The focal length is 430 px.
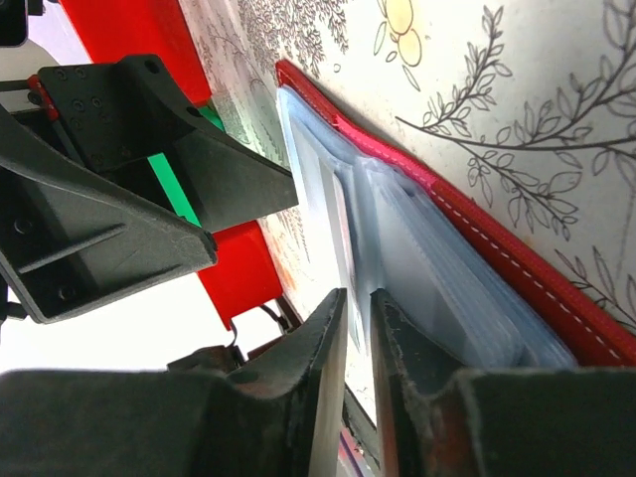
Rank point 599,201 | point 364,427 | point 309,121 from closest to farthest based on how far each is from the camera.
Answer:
point 599,201 → point 309,121 → point 364,427

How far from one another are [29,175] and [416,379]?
0.152 m

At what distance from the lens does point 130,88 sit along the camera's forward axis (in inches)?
9.29

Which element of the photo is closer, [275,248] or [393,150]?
[393,150]

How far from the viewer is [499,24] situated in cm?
6.4

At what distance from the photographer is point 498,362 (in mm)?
80

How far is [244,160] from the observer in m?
0.216

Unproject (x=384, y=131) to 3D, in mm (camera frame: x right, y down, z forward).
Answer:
(18, -29, 115)

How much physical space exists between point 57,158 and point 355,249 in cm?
11.3

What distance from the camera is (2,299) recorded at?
26.9 cm

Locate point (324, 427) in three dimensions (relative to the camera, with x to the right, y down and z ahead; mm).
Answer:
(1, 36, 80)

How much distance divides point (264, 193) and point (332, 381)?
138 millimetres

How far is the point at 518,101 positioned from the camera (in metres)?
0.067

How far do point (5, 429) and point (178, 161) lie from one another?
21.9 centimetres

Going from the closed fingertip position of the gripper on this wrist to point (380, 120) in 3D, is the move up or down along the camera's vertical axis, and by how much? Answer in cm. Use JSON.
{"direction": "up", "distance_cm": 5.1}

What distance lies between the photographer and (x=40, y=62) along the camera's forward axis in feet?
0.719

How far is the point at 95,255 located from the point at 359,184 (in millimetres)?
110

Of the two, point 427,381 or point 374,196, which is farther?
point 374,196

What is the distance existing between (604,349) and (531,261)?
19mm

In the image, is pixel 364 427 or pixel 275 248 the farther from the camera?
pixel 275 248

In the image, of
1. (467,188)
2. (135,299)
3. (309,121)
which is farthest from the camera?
(135,299)

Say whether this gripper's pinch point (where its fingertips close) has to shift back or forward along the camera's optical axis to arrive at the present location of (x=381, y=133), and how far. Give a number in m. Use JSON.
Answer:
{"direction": "back", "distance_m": 0.032}

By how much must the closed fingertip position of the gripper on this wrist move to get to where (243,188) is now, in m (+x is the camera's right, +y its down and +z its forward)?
(-0.051, -0.046, 0.076)

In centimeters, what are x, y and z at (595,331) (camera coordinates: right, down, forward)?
(4.6, 1.5, 6.7)

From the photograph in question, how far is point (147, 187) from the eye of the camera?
0.245m

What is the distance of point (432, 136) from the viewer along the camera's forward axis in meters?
0.094

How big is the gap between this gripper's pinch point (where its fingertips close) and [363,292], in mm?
4
